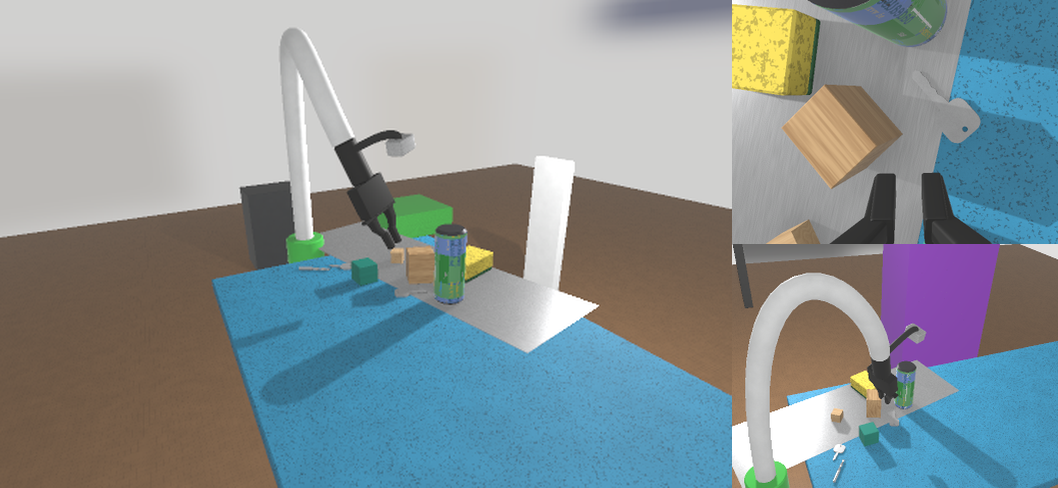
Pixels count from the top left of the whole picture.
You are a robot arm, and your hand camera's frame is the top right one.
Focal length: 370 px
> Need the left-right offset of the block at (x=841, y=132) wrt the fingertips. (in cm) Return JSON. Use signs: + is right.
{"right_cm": -3.9}
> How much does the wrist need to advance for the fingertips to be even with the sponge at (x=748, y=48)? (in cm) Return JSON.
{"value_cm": 9.9}
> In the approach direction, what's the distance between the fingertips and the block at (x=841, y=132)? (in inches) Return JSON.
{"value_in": 1.6}
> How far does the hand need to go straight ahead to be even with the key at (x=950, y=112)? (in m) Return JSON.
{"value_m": 0.084}
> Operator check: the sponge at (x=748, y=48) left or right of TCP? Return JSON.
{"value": "left"}
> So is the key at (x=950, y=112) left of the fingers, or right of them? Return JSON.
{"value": "right"}
